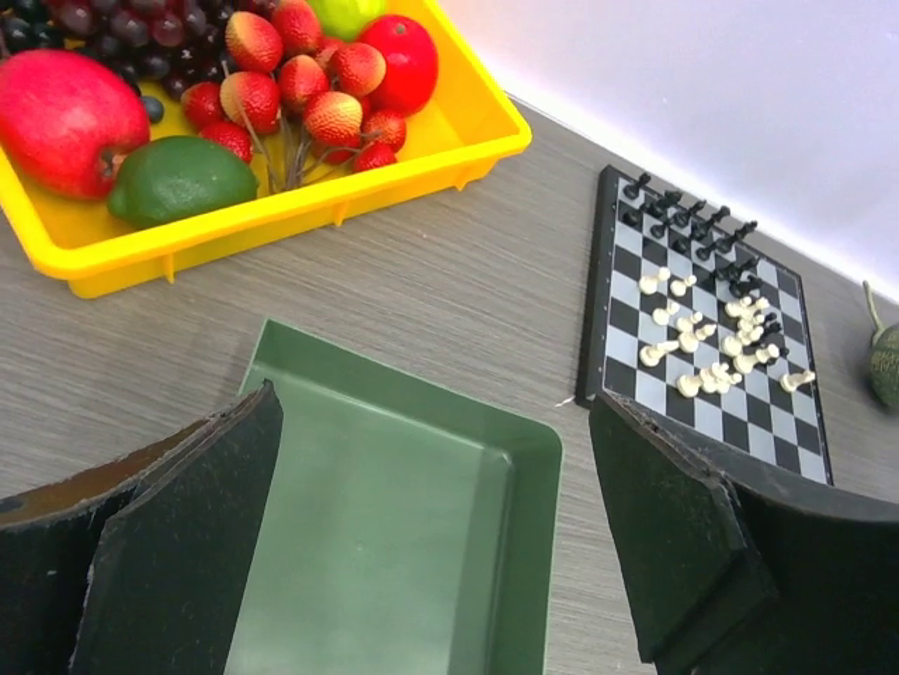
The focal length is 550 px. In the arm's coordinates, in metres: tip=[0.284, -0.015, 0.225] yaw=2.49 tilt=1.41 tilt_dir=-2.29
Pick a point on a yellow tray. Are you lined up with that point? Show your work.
Yellow tray: at (469, 127)
Where the gripper would land if lowered straight down: (295, 539)
Error right in the image ≈ 0.100 m
Error up in the image ≈ 0.355 m
Image right, in the arm's axes = (cos(yaw), sin(yaw)) = (cos(2.49), sin(2.49)) = (-0.795, 0.606)
Image up, in the arm's axes = (-sin(yaw), cos(yaw)) = (-0.606, -0.795)
Move = error right × image right + error up × image up = 0.100 × (-0.795, 0.606) + 0.355 × (-0.606, -0.795) = (-0.295, -0.222) m
Goal = tip + move = (0.284, -0.015) + (-0.295, -0.222) = (-0.011, -0.237) m
Length of the move = √((-0.295)² + (-0.222)²) = 0.369 m
Lined up (within 0.02 m)? 0.369 ≥ 0.02, so no
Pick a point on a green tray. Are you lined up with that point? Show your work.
Green tray: at (403, 556)
Where the gripper would land if lowered straight down: (295, 539)
Error right in the image ≈ 0.066 m
Error up in the image ≈ -0.005 m
Image right, in the arm's axes = (cos(yaw), sin(yaw)) = (cos(2.49), sin(2.49)) = (-0.795, 0.606)
Image up, in the arm's axes = (-sin(yaw), cos(yaw)) = (-0.606, -0.795)
Move = error right × image right + error up × image up = 0.066 × (-0.795, 0.606) + (-0.005) × (-0.606, -0.795) = (-0.049, 0.044) m
Goal = tip + move = (0.284, -0.015) + (-0.049, 0.044) = (0.235, 0.029) m
Length of the move = √((-0.049)² + 0.044²) = 0.066 m
Lined up (within 0.02 m)? 0.066 ≥ 0.02, so no
